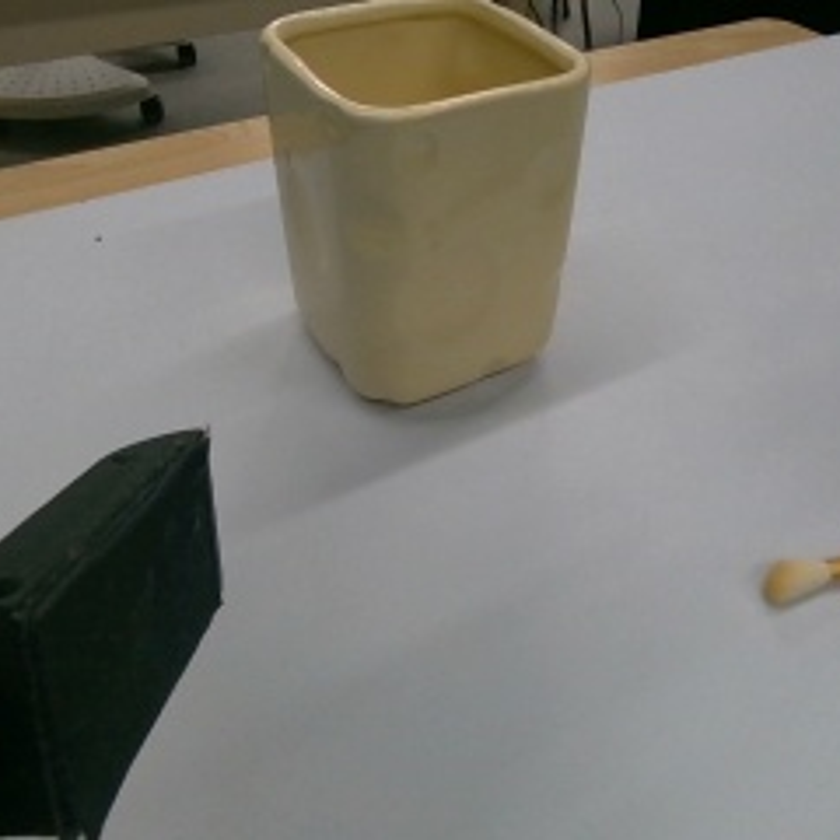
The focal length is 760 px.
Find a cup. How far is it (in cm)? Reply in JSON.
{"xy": [425, 194], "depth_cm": 20.8}
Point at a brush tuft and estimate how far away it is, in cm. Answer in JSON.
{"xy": [799, 582], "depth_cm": 22.3}
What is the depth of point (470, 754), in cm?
18.7
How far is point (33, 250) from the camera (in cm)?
33.4
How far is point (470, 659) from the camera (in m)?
0.20
